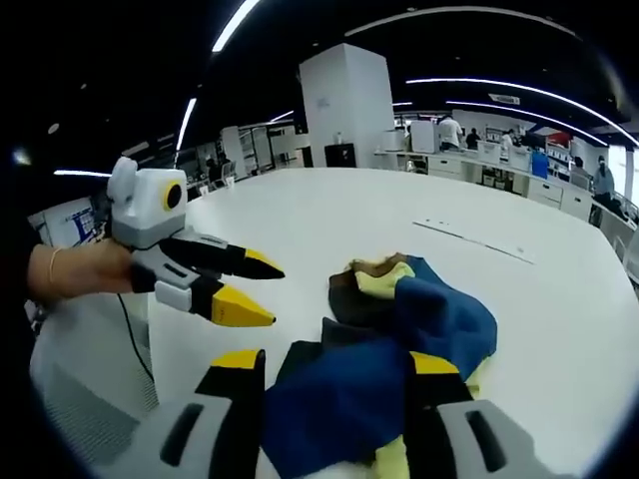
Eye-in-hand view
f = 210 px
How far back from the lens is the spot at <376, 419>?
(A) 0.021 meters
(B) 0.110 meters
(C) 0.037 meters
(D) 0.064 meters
B
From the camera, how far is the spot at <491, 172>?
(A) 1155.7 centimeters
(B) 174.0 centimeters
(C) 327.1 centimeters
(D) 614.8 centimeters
C
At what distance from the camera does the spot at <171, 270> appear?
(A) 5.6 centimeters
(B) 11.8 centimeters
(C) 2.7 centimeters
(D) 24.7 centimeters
B
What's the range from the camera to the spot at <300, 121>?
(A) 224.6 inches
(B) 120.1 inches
B
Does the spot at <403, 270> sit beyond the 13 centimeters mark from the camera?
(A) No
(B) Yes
B
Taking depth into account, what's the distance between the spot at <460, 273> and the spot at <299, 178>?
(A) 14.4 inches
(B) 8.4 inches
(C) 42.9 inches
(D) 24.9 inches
C
